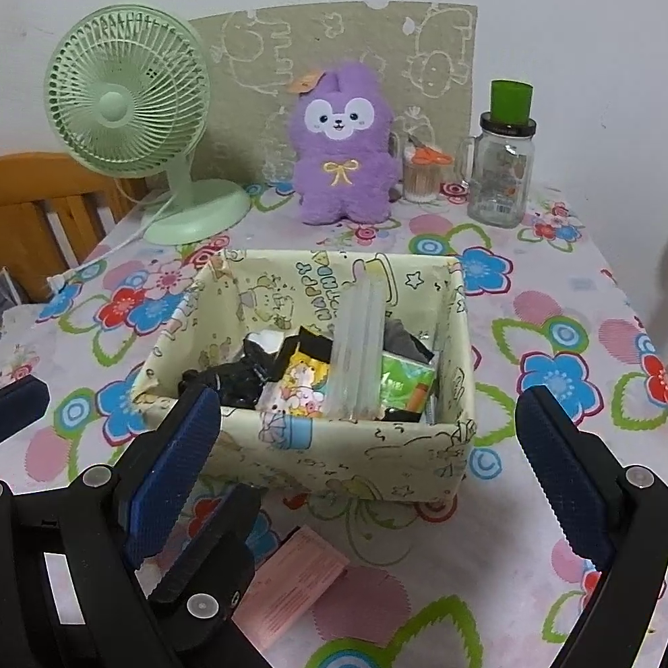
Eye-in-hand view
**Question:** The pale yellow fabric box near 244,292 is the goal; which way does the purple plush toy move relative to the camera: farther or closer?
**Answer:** closer

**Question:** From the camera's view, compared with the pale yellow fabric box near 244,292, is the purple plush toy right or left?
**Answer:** right

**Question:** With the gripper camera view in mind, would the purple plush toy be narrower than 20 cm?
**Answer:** yes

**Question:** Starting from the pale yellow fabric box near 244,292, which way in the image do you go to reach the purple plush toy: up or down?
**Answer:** up

